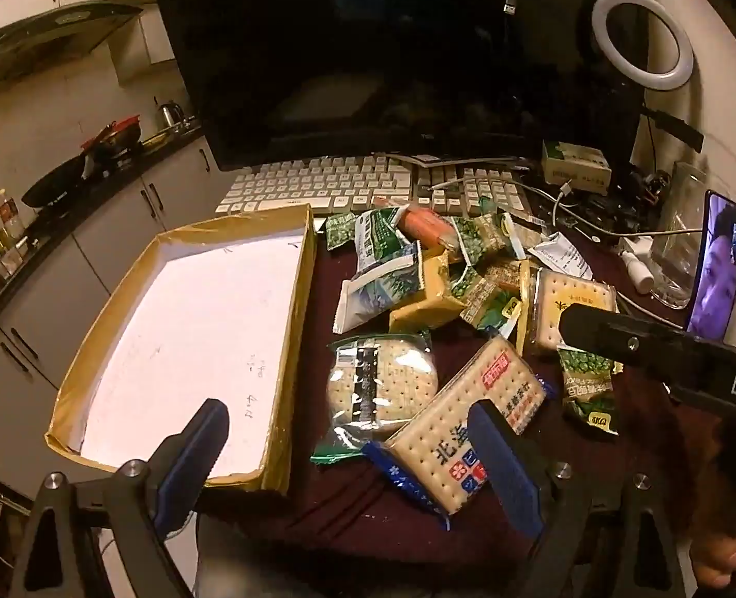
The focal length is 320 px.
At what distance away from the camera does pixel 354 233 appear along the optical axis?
0.339m

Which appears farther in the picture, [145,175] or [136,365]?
[145,175]

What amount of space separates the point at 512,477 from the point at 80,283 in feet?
3.641

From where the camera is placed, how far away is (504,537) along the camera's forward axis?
0.129 meters

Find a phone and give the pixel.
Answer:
(718, 271)

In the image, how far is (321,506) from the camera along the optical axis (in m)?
0.156

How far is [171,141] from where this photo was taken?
3.437 feet

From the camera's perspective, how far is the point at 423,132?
0.413 m

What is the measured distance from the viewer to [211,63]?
334mm

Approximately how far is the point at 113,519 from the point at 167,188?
135.9 cm

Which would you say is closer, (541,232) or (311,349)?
(311,349)

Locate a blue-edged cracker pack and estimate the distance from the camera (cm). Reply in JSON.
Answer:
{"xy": [460, 426], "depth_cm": 15.9}

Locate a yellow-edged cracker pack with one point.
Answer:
(568, 307)

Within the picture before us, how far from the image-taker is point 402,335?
231mm

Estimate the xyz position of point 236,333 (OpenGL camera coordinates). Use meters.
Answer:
(-0.117, -0.030, -0.266)

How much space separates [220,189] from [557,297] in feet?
5.205

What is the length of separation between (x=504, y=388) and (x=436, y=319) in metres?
0.074

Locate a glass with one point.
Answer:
(677, 245)

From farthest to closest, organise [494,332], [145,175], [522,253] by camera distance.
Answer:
[145,175], [522,253], [494,332]

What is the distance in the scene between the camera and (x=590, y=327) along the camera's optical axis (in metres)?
0.106

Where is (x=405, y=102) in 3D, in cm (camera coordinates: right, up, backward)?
(5.6, 27.5, -38.3)

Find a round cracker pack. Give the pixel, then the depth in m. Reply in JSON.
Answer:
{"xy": [377, 385], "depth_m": 0.202}

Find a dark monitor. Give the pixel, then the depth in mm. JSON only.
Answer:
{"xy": [377, 64], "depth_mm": 343}
